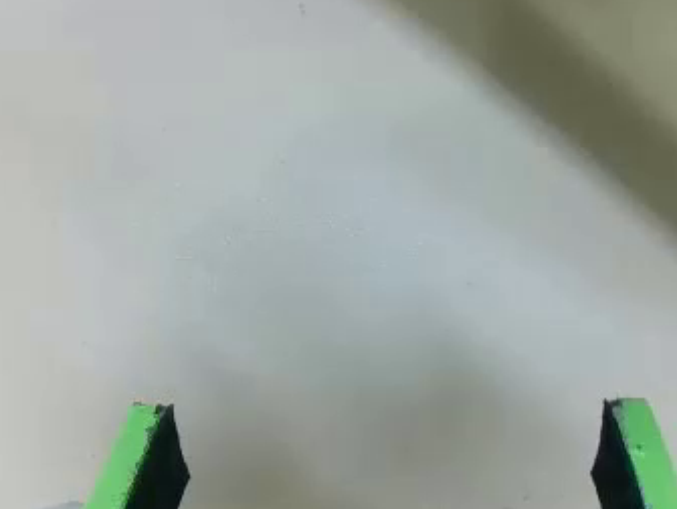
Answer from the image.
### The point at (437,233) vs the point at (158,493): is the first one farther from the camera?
Yes

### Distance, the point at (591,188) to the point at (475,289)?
About 5.7cm

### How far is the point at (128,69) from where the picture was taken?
About 24.3cm

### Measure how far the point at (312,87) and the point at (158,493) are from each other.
About 16.2cm

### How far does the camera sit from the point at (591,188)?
About 25.4cm

